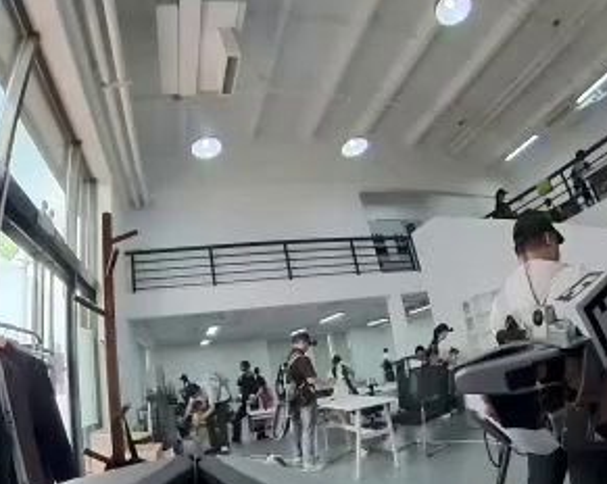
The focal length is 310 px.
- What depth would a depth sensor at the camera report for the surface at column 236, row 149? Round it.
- 6.6 m
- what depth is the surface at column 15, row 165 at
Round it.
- 1.9 m
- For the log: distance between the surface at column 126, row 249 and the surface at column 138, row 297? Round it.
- 1.0 m
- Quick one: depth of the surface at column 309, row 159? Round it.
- 7.1 m
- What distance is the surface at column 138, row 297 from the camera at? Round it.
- 4.9 m
